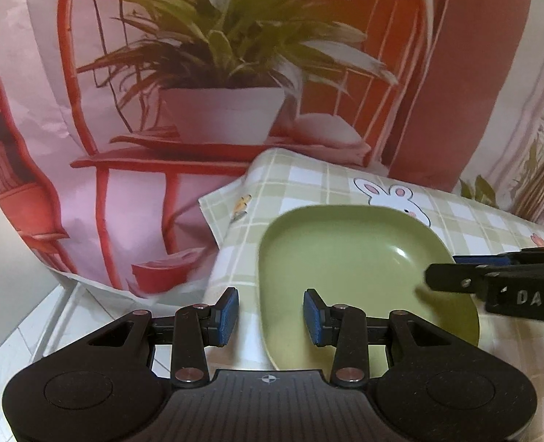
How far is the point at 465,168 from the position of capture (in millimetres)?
303

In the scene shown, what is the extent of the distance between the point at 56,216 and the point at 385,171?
1.745 feet

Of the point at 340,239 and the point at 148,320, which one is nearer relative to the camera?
the point at 148,320

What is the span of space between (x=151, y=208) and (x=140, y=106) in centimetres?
15.1

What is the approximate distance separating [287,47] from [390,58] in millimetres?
102

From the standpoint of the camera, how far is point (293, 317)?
0.151m

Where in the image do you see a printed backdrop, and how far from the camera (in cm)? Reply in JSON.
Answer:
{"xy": [103, 187], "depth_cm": 35.7}

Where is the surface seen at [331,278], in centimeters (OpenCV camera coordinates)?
(3.7, 3.6, 16.8)

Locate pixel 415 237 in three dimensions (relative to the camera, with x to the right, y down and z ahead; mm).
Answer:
(97, 11, 169)

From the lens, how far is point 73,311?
0.586 metres

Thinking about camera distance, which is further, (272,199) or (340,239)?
(272,199)

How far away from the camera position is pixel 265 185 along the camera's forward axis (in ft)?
0.876

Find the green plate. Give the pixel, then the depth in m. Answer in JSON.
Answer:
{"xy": [355, 271], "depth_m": 0.171}

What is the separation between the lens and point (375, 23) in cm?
19.0

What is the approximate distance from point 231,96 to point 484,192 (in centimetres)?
38.0

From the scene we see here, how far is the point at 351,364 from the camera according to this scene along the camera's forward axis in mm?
61

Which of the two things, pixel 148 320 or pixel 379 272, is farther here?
pixel 379 272

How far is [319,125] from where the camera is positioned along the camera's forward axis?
11.84 inches

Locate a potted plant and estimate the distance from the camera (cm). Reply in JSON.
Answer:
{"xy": [223, 74], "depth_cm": 25.3}

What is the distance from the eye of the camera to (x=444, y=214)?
0.260 meters
